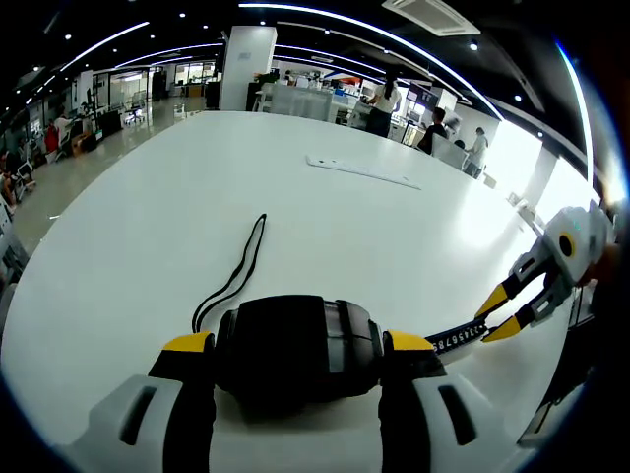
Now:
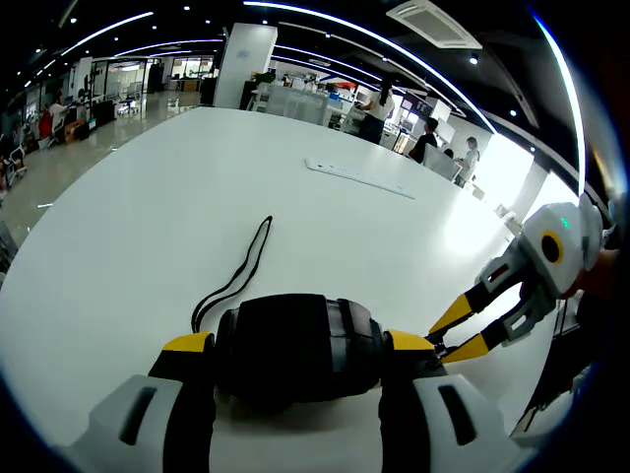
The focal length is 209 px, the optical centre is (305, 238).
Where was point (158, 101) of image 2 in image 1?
[164, 108]
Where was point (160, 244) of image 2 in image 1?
[161, 248]
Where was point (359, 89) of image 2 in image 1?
[364, 83]
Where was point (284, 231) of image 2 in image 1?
[284, 228]
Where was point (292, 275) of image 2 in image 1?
[290, 273]
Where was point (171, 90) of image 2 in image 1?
[176, 96]
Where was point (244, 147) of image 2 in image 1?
[246, 148]
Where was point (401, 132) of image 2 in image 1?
[408, 124]
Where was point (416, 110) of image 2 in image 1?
[422, 101]
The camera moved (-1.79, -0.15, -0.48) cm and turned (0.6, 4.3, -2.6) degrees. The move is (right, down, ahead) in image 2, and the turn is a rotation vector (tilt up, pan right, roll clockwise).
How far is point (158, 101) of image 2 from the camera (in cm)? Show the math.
Match in image 1: (164, 108)
Lens distortion: too large to triangulate
Depth by eye ≈ 338.7 cm
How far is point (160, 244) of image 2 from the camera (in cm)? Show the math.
Match in image 1: (161, 248)
Lens distortion: too large to triangulate
Depth by eye ≈ 17.2 cm
